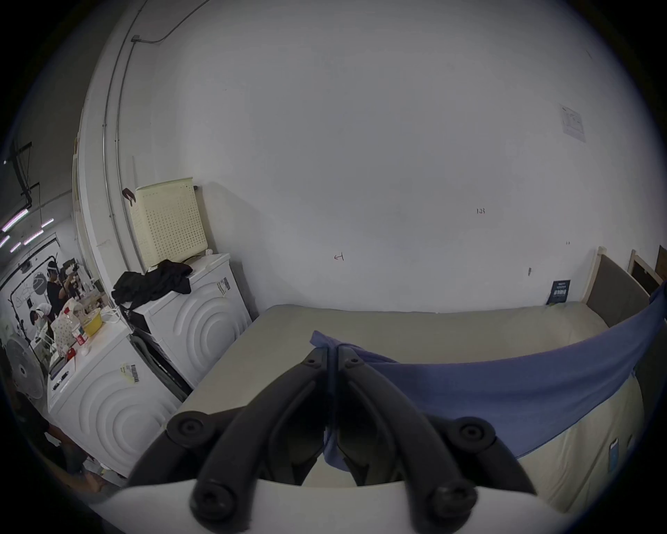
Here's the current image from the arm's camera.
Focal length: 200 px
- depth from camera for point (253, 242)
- About 1.039 metres.
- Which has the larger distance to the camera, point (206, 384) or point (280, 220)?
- Point (280, 220), by depth.
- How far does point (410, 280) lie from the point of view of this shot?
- Close to 0.869 metres.
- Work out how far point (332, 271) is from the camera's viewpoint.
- Looks like 0.971 metres.
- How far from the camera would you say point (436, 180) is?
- 0.659 metres.
